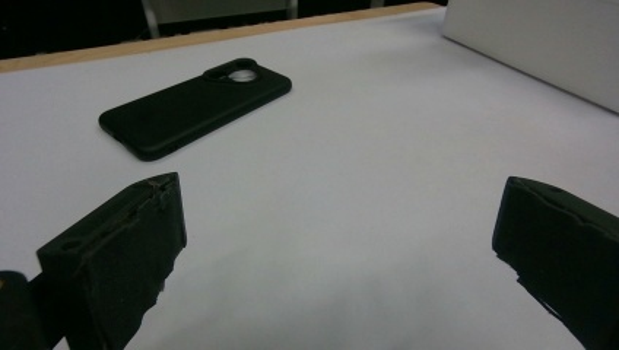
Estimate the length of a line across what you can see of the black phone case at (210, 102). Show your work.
Real span: about 16.2 cm
Opposite edges: (118, 140), (281, 75)
Span in pixels = sqrt((281 - 118)^2 + (140 - 75)^2) = 175 px
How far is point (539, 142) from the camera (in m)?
0.28
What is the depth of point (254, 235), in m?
0.19
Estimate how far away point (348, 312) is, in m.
0.16
